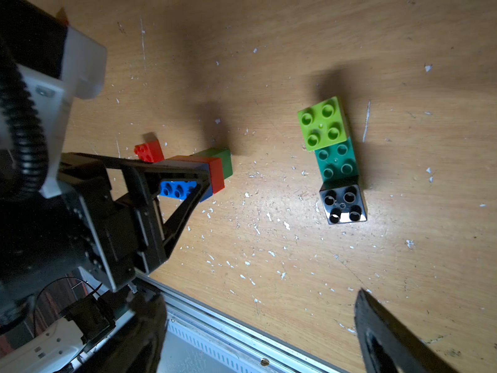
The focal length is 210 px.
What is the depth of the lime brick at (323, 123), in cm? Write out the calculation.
Physical span ≈ 3.2 cm
Endpoints: (301, 130), (344, 117)
Span in pixels = √((344 - 301)² + (130 - 117)²) = 45 px
Depth = focal length · physical span / span in pixels = 210 · 3.2 / 45 = 14.9 cm
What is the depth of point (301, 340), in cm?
30.3
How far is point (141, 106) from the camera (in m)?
0.302
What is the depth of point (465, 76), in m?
0.143
